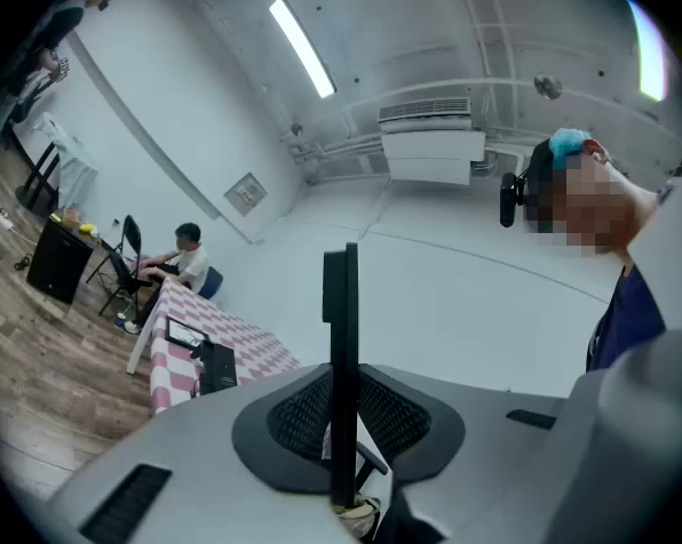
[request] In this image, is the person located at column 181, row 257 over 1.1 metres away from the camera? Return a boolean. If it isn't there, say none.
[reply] True
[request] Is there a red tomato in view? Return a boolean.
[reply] False
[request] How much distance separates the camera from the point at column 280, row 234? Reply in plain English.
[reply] Measured from the camera, the point at column 280, row 234 is 2.50 metres away.
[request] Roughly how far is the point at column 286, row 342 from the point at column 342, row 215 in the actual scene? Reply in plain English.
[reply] The distance of the point at column 286, row 342 from the point at column 342, row 215 is about 1.58 metres.
